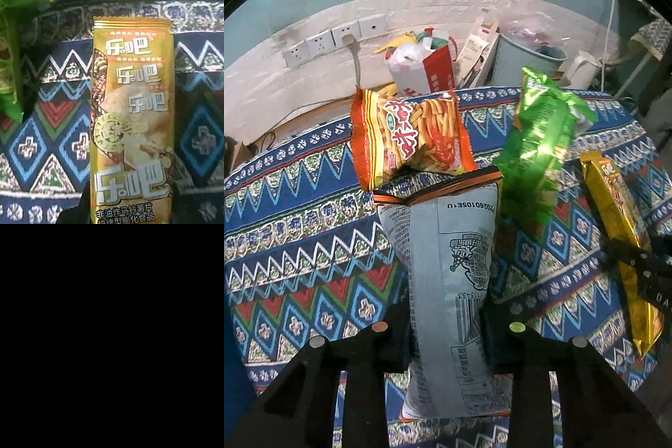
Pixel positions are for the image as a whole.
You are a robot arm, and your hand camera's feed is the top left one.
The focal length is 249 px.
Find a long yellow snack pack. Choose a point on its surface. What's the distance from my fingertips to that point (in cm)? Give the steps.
Where the fingertips would meet: pixel (133, 196), depth ≈ 12.9 cm
Long yellow snack pack: pixel (132, 117), depth ≈ 10.1 cm
Forward = object depth - fingertip depth = 10.1 - 12.9 = -2.8 cm
Right of the fingertips ≈ -0.1 cm
Down from the fingertips ≈ -4.1 cm
Straight-line distance = sqrt(forward^2 + right^2 + down^2) = sqrt((-2.8)^2 + (-0.1)^2 + (-4.1)^2) = 5.0 cm
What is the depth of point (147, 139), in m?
0.099
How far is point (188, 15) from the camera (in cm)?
15.6
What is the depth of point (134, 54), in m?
0.108
